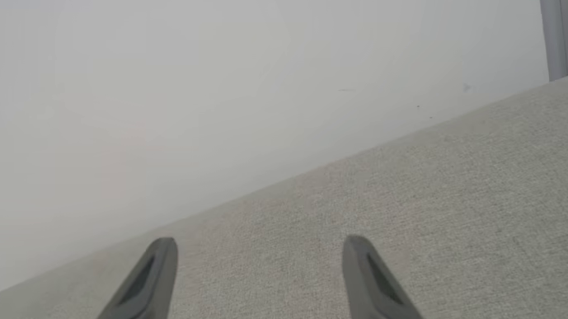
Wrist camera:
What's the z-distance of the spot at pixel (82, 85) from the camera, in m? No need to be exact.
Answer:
approximately 0.58 meters
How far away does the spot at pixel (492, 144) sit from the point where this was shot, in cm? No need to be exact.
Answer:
approximately 37 centimeters
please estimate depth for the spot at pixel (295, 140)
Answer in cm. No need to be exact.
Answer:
approximately 63 centimeters
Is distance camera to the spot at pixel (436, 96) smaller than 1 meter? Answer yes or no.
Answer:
yes
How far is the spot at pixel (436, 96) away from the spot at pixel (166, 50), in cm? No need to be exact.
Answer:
approximately 38 centimeters
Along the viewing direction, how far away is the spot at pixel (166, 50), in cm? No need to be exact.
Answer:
approximately 56 centimeters
